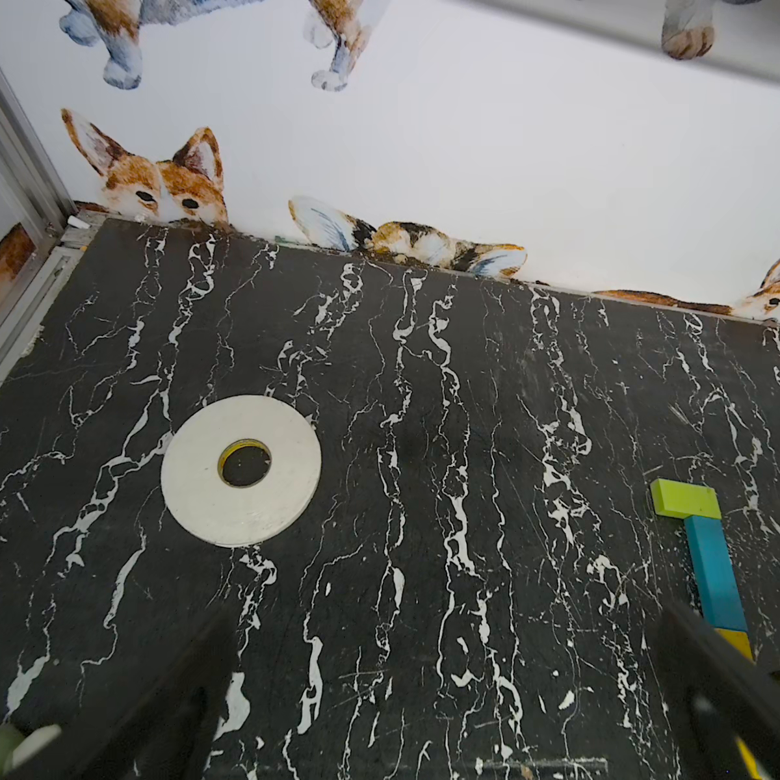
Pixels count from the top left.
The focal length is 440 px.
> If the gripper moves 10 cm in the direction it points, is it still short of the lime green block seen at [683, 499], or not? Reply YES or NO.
YES
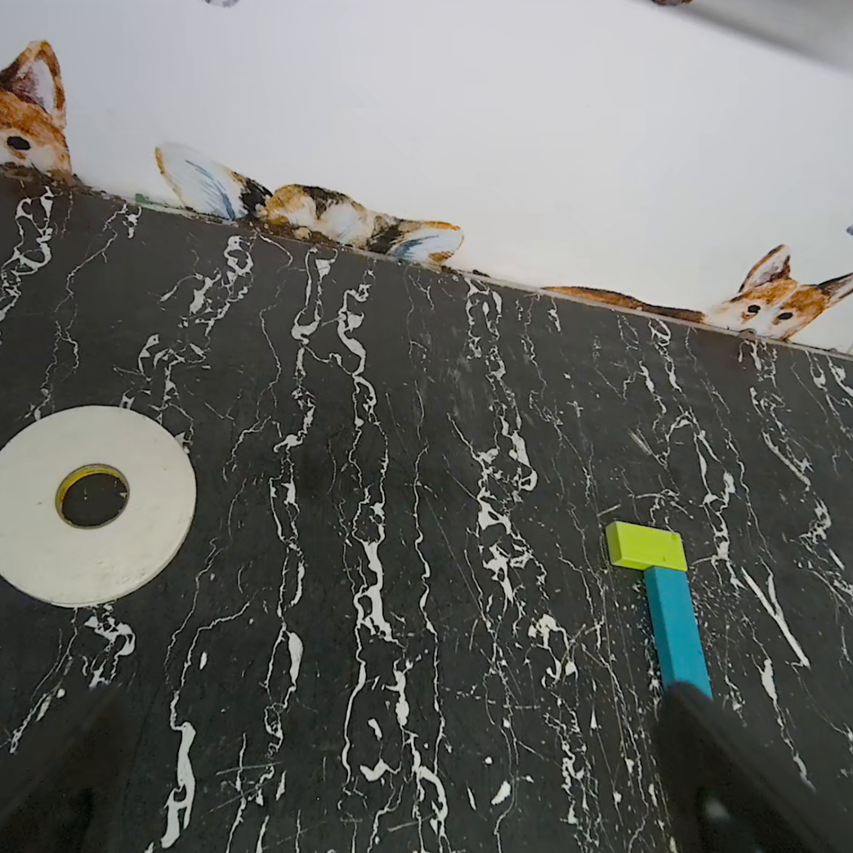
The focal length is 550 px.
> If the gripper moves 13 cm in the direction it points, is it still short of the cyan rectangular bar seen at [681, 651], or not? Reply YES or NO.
YES
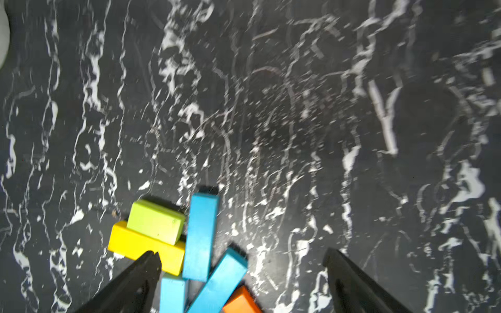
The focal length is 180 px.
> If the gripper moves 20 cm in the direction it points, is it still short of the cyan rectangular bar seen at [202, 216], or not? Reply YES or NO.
NO
